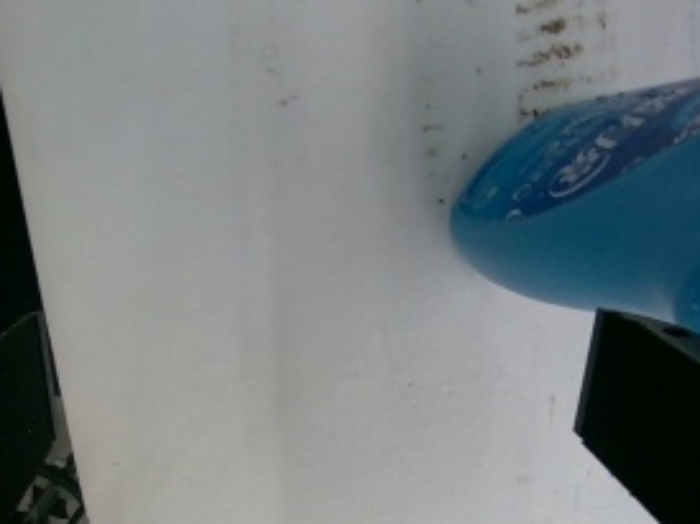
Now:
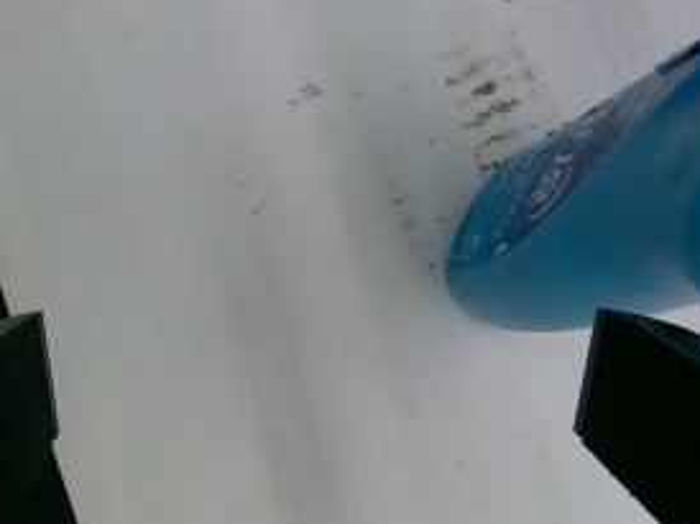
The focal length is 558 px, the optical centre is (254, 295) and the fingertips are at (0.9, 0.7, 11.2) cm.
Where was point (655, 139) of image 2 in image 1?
out of view
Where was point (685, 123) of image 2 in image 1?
out of view
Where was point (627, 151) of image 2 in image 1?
[670, 165]
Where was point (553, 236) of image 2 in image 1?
[568, 224]
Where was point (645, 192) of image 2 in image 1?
[668, 218]
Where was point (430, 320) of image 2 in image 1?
[423, 252]
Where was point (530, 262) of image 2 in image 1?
[538, 238]
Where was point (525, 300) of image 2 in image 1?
[519, 268]
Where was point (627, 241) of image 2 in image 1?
[634, 255]
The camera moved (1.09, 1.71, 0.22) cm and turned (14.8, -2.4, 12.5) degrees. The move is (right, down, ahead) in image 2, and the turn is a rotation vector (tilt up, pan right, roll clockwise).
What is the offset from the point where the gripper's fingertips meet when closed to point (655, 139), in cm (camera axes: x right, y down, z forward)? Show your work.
Match in image 1: out of view, so can't triangulate
Depth by eye ≈ 12.8 cm
Right of the camera = (x - centre x) × depth / focal length = (655 - 254) × 12.8 / 558 = 9.2 cm
Down from the camera = (y - centre y) × depth / focal length = (139 - 295) × 12.8 / 558 = -3.6 cm
Offset = (right, down, depth) - fingertips = (9.2, -3.6, 12.8) - (0.9, 0.7, 11.2) = (8.3, -4.3, 1.6) cm
Between the fingers? no
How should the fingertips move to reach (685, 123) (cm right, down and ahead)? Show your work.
Match in image 1: out of view, so can't triangulate
Depth by eye ≈ 11.9 cm
Right of the camera = (x - centre x) × depth / focal length = (685 - 254) × 11.9 / 558 = 9.2 cm
Down from the camera = (y - centre y) × depth / focal length = (123 - 295) × 11.9 / 558 = -3.7 cm
Offset = (right, down, depth) - fingertips = (9.2, -3.7, 11.9) - (0.9, 0.7, 11.2) = (8.3, -4.4, 0.7) cm
Between the fingers? no
